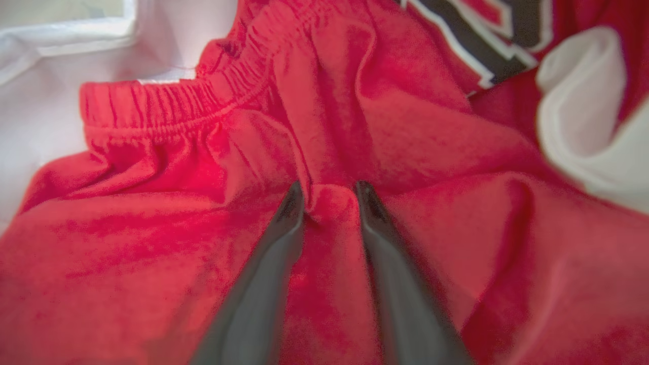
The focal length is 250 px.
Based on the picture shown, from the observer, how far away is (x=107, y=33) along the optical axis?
89 mm
